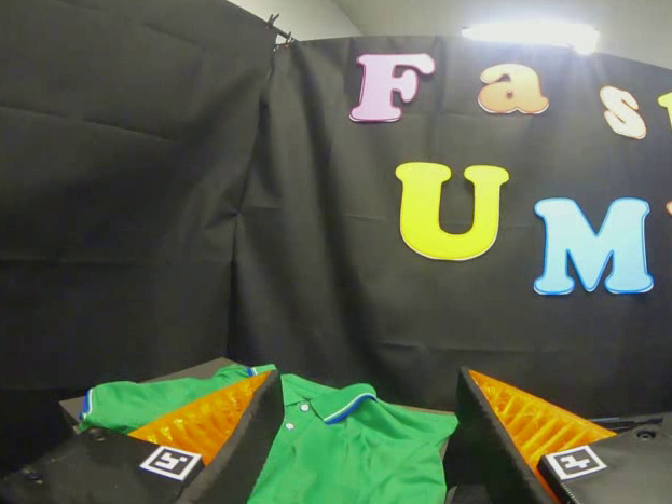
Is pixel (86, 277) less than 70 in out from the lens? Yes.
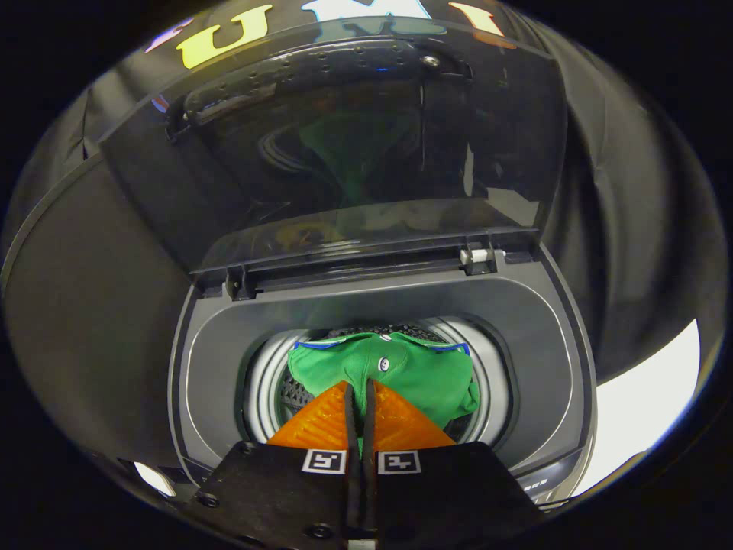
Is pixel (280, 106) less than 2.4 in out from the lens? No.
